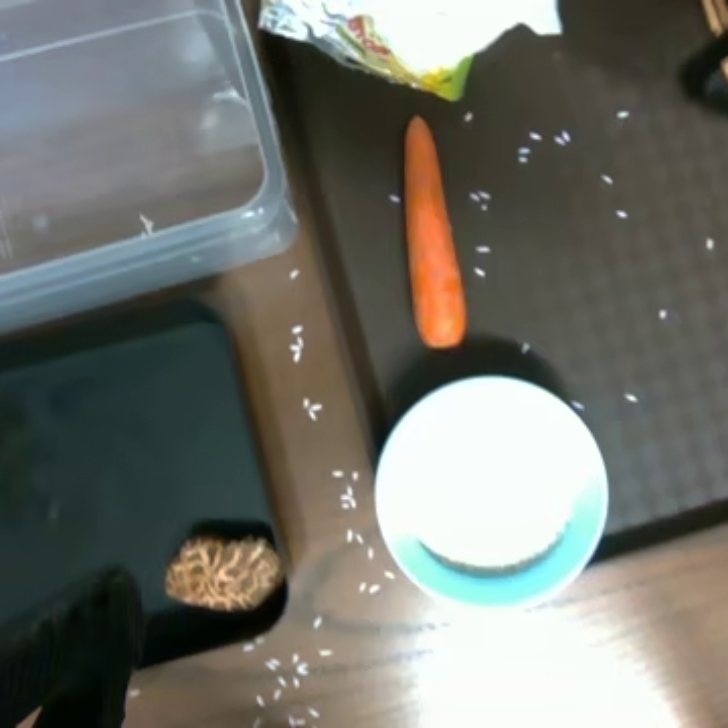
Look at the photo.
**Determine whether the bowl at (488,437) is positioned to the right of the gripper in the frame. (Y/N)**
Y

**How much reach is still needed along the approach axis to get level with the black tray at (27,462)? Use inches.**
approximately 9.6 in

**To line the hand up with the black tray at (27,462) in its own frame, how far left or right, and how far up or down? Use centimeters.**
left: 24.8 cm, then down: 14.4 cm

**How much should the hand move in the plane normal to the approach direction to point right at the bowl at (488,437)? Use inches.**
right: 0.7 in, then down: 4.8 in

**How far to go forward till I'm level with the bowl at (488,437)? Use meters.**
approximately 0.235 m

